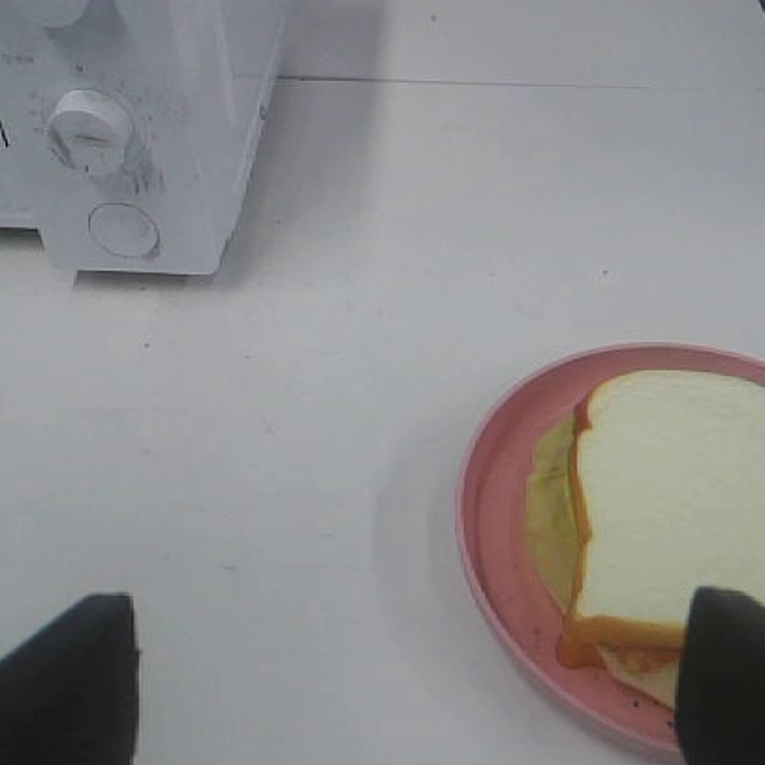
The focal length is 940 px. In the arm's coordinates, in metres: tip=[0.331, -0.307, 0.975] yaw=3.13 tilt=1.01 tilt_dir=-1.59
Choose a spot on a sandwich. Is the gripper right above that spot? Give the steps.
Sandwich: pixel (709, 506)
Spot straight below the gripper: below the picture
Gap right in the picture ≈ 0.128 m
Gap up in the picture ≈ 0.147 m
Picture right, in the arm's axes = (cos(yaw), sin(yaw)) = (cos(3.13), sin(3.13)) = (-1.000, 0.012)
Picture up, in the arm's axes = (-sin(yaw), cos(yaw)) = (-0.012, -1.000)
Move = gap right × picture right + gap up × picture up = 0.128 × (-1.000, 0.012) + 0.147 × (-0.012, -1.000) = (-0.130, -0.145) m
New position = tip + move = (0.331, -0.307) + (-0.130, -0.145) = (0.201, -0.452) m
Length of the move = √((-0.130)² + (-0.145)²) = 0.195 m
Lined up (within 0.02 m)? 0.195 ≥ 0.02, so no
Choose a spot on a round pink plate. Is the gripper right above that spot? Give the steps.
Round pink plate: pixel (504, 534)
Spot straight below the gripper: below the picture
Gap right in the picture ≈ 0.052 m
Gap up in the picture ≈ 0.161 m
Picture right, in the arm's axes = (cos(yaw), sin(yaw)) = (cos(3.13), sin(3.13)) = (-1.000, 0.012)
Picture up, in the arm's axes = (-sin(yaw), cos(yaw)) = (-0.012, -1.000)
Move = gap right × picture right + gap up × picture up = 0.052 × (-1.000, 0.012) + 0.161 × (-0.012, -1.000) = (-0.054, -0.160) m
New position = tip + move = (0.331, -0.307) + (-0.054, -0.160) = (0.277, -0.467) m
Length of the move = √((-0.054)² + (-0.160)²) = 0.169 m
Lined up (within 0.02 m)? 0.169 ≥ 0.02, so no
